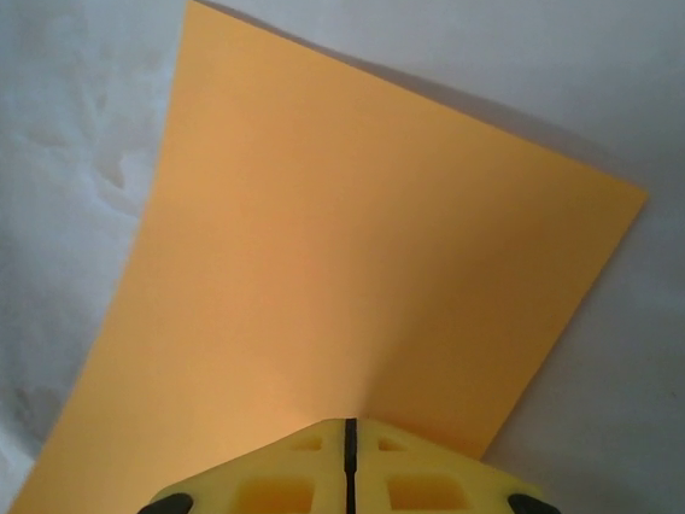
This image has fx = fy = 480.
Q1. Range to point (x=311, y=412)?
A. 10.5 cm B. 6.8 cm
A1. A. 10.5 cm

Q2. Range to the marbled tabletop near (x=48, y=127)?
A. 21.4 cm B. 14.4 cm
A2. B. 14.4 cm

Q3. Range to point (x=548, y=22)?
A. 6.9 cm B. 12.8 cm
A3. A. 6.9 cm

Q4. Range to point (x=157, y=445)?
A. 13.8 cm B. 63.7 cm C. 29.7 cm
A4. A. 13.8 cm

Q5. Range to point (x=214, y=116)?
A. 24.0 cm B. 16.1 cm C. 10.7 cm D. 36.0 cm
A5. C. 10.7 cm

Q6. Range to point (x=597, y=354)?
A. 21.0 cm B. 12.3 cm C. 7.3 cm D. 35.8 cm
A6. C. 7.3 cm

Q7. Of point (x=70, y=150) and point (x=261, y=145), which one is farther from the camera?
A. point (x=261, y=145) B. point (x=70, y=150)
A7. B. point (x=70, y=150)

